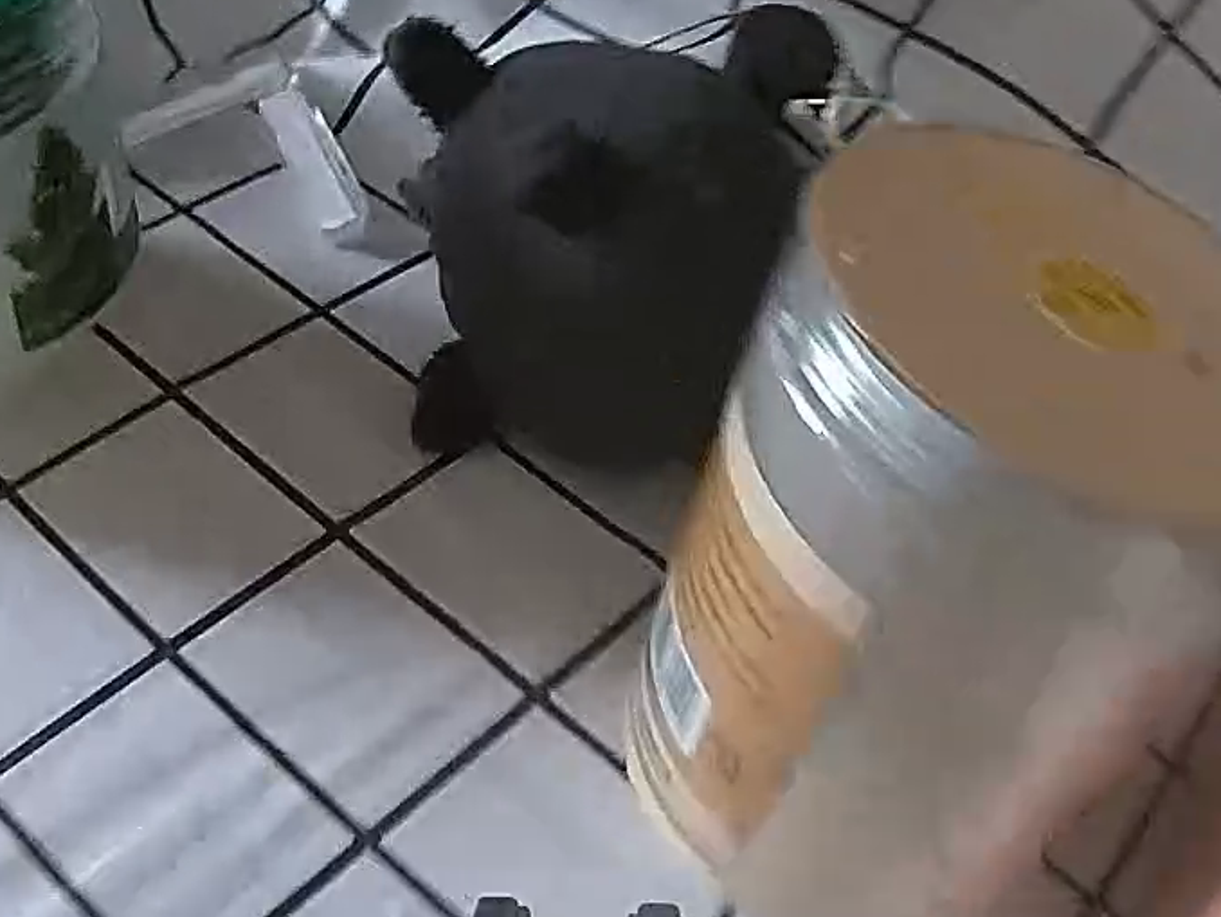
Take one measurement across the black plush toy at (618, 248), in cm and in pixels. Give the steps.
True span ≈ 7.6 cm
Edges: (612, 48), (626, 465)
Span in pixels = √((626 - 612)² + (465 - 48)²) = 417 px
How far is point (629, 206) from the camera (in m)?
0.215
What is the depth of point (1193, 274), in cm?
15.7
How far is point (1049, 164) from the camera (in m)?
0.165
